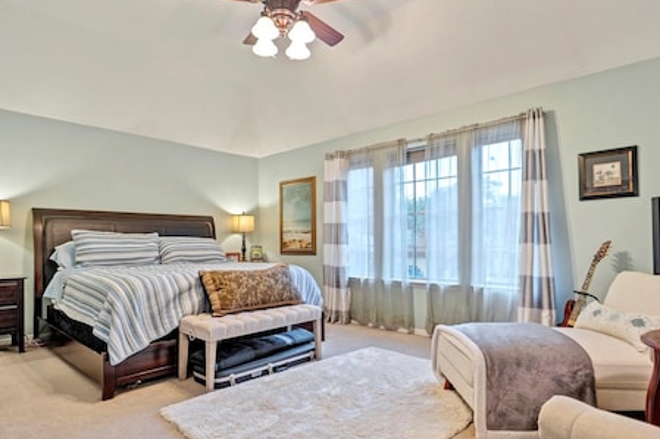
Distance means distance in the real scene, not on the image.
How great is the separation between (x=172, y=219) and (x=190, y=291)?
2.67 metres

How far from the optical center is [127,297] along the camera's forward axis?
277cm

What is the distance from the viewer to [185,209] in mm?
5765

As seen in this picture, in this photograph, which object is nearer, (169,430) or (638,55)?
(169,430)

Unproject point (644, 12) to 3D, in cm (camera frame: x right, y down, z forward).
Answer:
(222, -145, 279)

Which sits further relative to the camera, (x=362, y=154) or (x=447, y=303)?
(x=362, y=154)

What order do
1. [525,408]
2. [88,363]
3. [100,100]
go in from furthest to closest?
[100,100]
[88,363]
[525,408]

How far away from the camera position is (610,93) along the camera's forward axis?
325cm

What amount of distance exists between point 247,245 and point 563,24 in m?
5.02

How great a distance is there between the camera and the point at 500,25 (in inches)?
128

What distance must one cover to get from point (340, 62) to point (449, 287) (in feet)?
8.66

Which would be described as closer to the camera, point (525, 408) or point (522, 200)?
point (525, 408)

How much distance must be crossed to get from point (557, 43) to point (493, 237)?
5.71ft

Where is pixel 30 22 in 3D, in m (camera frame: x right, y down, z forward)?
(-2.61, -1.71, 3.62)

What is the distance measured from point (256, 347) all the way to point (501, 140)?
296cm

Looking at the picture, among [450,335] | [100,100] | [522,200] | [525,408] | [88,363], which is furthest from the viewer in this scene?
[100,100]

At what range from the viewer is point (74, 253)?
4.23 m

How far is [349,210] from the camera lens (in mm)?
5116

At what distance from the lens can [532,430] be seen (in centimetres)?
200

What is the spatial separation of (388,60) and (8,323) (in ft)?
14.6

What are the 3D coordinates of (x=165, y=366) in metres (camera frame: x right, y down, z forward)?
(-1.25, 1.12, 2.98)

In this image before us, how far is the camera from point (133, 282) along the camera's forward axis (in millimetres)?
2892

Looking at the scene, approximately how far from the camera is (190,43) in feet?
13.2
